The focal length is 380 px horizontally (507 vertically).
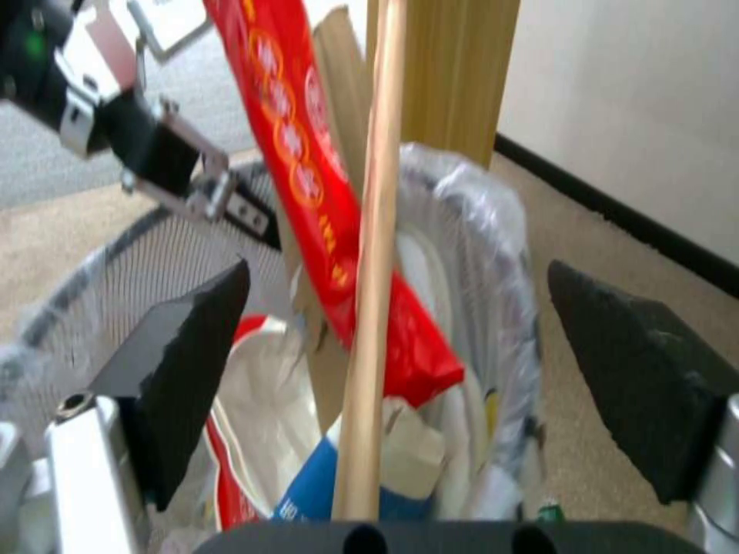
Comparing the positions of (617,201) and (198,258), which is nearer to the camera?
(198,258)

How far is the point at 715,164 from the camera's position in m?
0.87

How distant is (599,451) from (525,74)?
3.102 feet

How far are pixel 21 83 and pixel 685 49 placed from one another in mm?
1188

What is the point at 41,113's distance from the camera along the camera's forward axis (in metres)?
0.19

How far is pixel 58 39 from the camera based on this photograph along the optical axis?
0.18 m

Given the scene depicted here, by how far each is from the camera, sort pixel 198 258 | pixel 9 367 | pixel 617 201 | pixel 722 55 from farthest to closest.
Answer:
1. pixel 617 201
2. pixel 722 55
3. pixel 198 258
4. pixel 9 367

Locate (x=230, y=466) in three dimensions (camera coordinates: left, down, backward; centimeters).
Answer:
(6.8, 6.9, -18.0)

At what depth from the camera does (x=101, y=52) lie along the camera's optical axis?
0.19 m

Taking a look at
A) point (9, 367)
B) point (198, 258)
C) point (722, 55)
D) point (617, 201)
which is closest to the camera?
point (9, 367)

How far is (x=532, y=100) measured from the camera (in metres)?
1.24

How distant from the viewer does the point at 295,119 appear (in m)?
0.18

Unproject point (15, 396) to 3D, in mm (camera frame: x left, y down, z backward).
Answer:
(158, 40, -164)

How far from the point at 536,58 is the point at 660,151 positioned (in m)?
0.43

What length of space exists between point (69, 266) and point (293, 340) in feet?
3.28

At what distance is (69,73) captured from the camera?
7.19 inches

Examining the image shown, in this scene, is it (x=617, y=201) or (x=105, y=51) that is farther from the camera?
(x=617, y=201)

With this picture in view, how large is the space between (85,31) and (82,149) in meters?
0.04

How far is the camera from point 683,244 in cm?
96.0

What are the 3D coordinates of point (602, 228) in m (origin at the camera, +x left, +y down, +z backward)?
(-0.679, -0.107, -1.090)

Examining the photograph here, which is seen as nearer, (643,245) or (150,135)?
(150,135)

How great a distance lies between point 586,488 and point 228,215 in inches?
25.99

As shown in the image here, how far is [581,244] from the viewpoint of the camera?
104.0cm
